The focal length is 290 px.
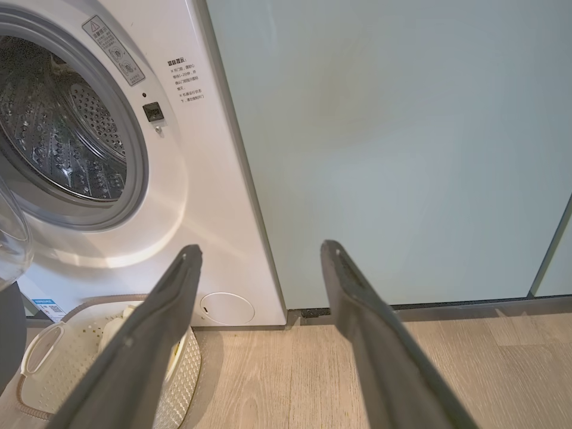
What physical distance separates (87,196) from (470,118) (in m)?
0.61

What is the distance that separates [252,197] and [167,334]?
0.35m

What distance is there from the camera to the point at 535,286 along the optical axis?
487 mm

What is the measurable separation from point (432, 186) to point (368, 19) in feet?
0.70

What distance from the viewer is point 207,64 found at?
1.004 feet

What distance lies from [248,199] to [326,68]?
19.2 cm

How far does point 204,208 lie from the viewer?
0.42 m

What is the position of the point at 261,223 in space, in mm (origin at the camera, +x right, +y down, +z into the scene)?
(-39, 14, 444)

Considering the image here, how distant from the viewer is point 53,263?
52.2 cm

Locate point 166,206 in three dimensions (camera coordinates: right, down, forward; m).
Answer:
(-0.189, -0.012, 0.445)

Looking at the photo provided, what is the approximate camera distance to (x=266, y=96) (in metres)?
0.33

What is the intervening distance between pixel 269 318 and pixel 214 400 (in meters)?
0.17

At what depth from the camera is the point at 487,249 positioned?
44.6cm

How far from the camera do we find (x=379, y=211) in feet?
1.35

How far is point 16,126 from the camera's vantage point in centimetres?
46.4

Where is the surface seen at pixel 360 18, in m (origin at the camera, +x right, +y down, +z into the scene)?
(0.071, -0.188, 0.281)

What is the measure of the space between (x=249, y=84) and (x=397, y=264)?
345 mm

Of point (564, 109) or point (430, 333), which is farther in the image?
point (430, 333)

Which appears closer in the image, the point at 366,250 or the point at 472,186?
the point at 472,186

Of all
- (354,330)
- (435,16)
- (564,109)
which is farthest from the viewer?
(564,109)

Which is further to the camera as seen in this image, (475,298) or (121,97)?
(475,298)

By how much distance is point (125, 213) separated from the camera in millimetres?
458

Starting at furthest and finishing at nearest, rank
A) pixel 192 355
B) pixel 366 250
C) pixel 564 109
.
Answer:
pixel 192 355
pixel 366 250
pixel 564 109
